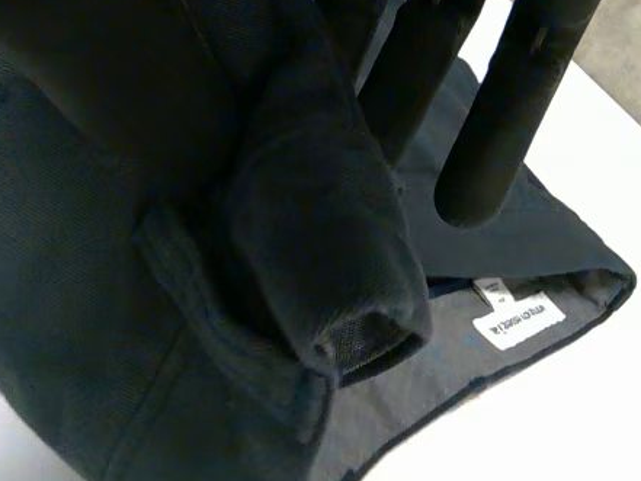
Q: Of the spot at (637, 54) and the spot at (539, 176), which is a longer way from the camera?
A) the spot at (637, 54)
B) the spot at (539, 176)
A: A)
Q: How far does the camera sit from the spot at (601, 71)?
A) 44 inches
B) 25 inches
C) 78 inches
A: B)
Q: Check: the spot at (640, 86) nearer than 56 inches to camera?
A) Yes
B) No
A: A)
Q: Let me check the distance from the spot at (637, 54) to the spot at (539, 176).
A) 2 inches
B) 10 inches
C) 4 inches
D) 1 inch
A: B)
